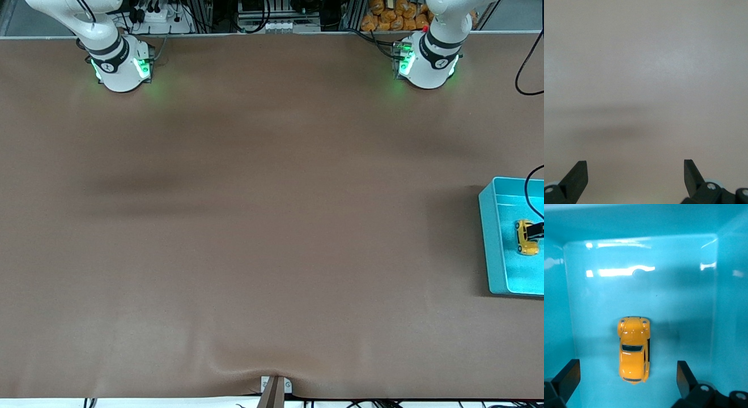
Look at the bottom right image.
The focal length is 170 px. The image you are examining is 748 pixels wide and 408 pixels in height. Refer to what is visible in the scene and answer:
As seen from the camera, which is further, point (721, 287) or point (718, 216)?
point (721, 287)

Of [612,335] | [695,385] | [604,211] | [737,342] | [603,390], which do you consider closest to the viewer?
[695,385]

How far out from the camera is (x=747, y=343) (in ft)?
0.603

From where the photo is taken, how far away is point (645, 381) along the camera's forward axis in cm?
25.0

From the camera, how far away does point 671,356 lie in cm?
25.5

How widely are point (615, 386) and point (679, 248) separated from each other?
0.776 feet

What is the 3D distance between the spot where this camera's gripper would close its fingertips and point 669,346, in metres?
0.103

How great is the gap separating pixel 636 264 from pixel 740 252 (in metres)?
0.125

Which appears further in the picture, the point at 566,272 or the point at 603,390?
the point at 603,390

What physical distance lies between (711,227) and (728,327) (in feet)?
0.415

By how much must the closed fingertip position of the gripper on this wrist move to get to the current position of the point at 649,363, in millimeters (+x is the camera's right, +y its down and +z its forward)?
(22, 23, 85)

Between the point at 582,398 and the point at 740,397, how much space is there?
10.53 inches

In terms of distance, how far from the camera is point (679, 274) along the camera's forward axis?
0.757 feet

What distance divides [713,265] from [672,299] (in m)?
0.072

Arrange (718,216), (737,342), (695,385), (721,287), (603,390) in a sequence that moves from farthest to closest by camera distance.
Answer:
(603,390) → (721,287) → (737,342) → (718,216) → (695,385)

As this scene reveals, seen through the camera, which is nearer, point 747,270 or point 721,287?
point 747,270

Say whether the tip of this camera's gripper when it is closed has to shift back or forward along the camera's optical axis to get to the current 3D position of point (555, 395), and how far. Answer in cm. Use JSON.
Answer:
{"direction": "back", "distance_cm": 6.9}

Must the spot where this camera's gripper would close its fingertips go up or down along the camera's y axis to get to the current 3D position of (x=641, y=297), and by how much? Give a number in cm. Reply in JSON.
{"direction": "up", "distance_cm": 7.6}

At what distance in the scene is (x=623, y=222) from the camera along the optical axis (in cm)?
17.5

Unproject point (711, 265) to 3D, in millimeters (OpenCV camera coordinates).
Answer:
(88, -55, 227)

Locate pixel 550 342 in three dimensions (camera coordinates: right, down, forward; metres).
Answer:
(-0.122, 0.046, 0.204)

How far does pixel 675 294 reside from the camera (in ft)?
0.776

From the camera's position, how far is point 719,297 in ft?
0.750

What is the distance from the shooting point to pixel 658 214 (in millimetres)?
158

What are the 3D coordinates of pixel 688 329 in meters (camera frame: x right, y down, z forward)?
(0.063, 0.034, 0.245)

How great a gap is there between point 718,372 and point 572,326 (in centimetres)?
23.0

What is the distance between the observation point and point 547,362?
19.7 centimetres
